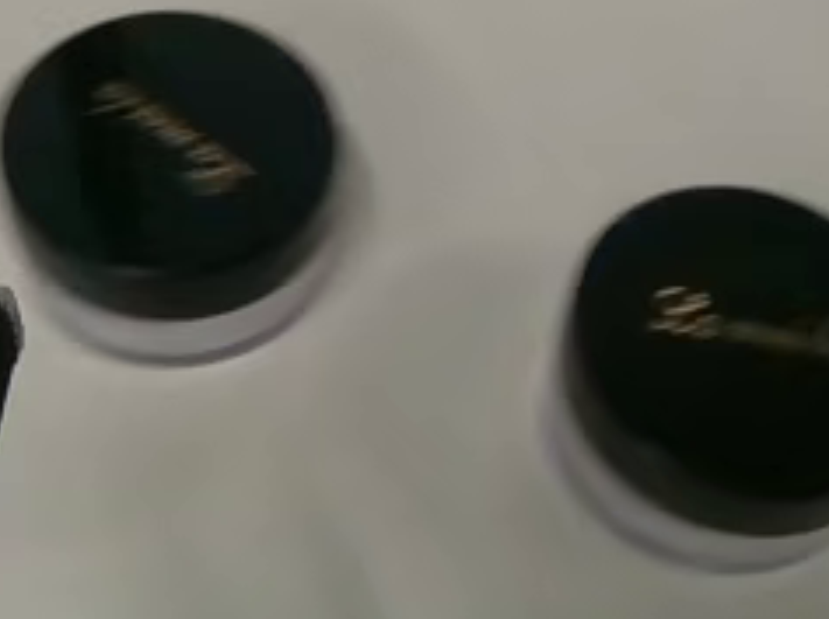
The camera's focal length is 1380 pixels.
Give your best guess for how wide the compact at (169,141) is.
A. 34 millimetres B. 49 millimetres C. 72 millimetres
Answer:
B
Find the depth of the compact at (169,141).
A. 394 millimetres B. 212 millimetres
Answer:
B
